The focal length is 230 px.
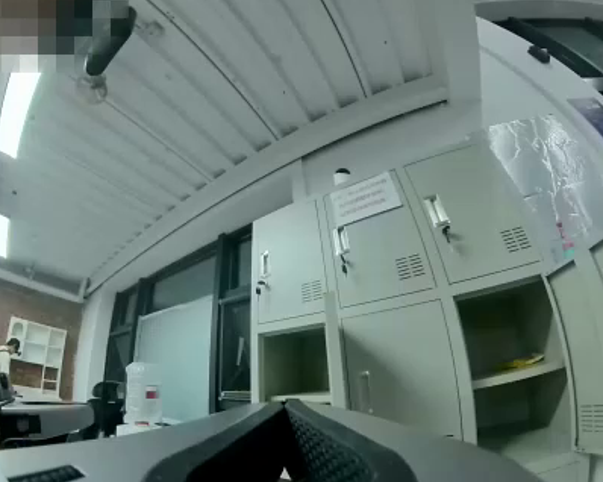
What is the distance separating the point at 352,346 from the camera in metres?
0.55

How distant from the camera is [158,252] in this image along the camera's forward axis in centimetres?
237.2

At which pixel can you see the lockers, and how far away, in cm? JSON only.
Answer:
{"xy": [405, 309], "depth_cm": 53.7}

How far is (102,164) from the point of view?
1.60 metres

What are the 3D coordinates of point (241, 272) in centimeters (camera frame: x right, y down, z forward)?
(-54.6, 27.5, 203.3)

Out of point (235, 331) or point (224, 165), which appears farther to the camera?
point (224, 165)

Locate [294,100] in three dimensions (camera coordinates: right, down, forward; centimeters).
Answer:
(-3.6, -99.3, 155.1)

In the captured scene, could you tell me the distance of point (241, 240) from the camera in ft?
7.30

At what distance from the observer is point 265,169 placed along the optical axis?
177.1cm

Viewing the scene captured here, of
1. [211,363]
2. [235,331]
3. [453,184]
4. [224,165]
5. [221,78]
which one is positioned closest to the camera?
[453,184]

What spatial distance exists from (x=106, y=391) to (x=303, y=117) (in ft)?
9.83

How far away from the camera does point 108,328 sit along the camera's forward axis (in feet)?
9.03

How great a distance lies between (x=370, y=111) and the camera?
1.50 meters

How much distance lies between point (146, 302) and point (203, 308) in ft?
4.50

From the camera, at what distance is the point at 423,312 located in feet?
1.68

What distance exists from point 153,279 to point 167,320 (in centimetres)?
84.0

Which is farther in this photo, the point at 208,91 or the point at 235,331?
the point at 235,331

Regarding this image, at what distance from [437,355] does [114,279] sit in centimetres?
391.3
